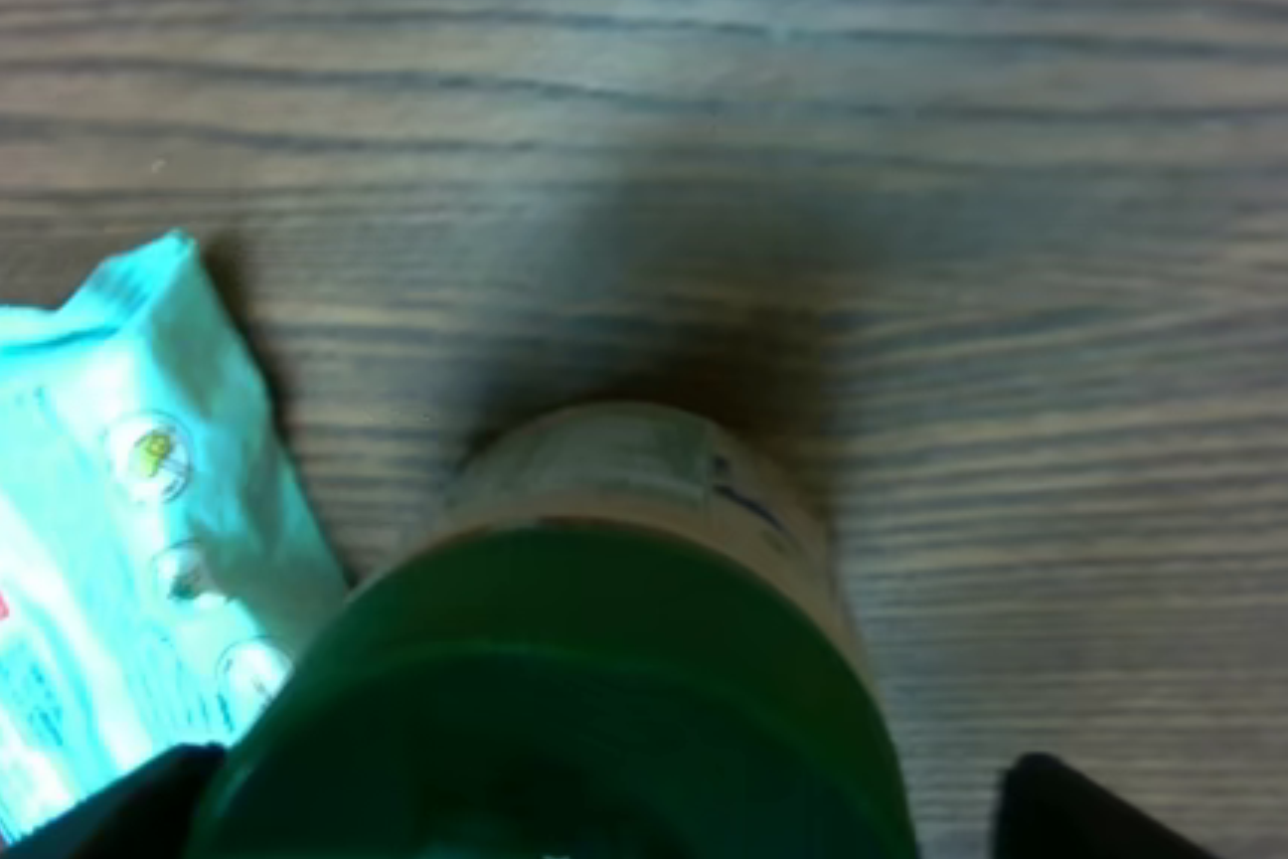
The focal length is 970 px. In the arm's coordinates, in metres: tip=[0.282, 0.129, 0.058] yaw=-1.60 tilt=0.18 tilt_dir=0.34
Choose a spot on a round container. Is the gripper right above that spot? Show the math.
Round container: at (559, 785)
Spot straight below the gripper: (618, 798)
Offset right in the picture ~ -0.002 m
Offset up in the picture ~ 0.015 m
Picture right, in the arm's axes = (cos(yaw), sin(yaw)) = (cos(-1.60), sin(-1.60)) = (-0.029, -1.000)
Picture up, in the arm's axes = (-sin(yaw), cos(yaw)) = (1.000, -0.029)
Move = offset right * picture right + offset up * picture up = -0.002 * (-0.029, -1.000) + 0.015 * (1.000, -0.029) = (0.015, 0.002) m
Goal = tip + move = (0.282, 0.129) + (0.015, 0.002) = (0.297, 0.131) m
Distance to move = sqrt(0.015**2 + 0.002**2) = 0.015 m
Lined up (within 0.02 m)? 0.015 < 0.02, so yes
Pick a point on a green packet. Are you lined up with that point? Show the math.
Green packet: at (28, 457)
Spot straight below the gripper: (618, 798)
Offset right in the picture ~ -0.086 m
Offset up in the picture ~ 0.021 m
Picture right, in the arm's axes = (cos(yaw), sin(yaw)) = (cos(-1.60), sin(-1.60)) = (-0.029, -1.000)
Picture up, in the arm's axes = (-sin(yaw), cos(yaw)) = (1.000, -0.029)
Move = offset right * picture right + offset up * picture up = -0.086 * (-0.029, -1.000) + 0.021 * (1.000, -0.029) = (0.023, 0.085) m
Goal = tip + move = (0.282, 0.129) + (0.023, 0.085) = (0.305, 0.214) m
Distance to move = sqrt(0.023**2 + 0.085**2) = 0.088 m
Lined up (within 0.02 m)? 0.088 >= 0.02, so no
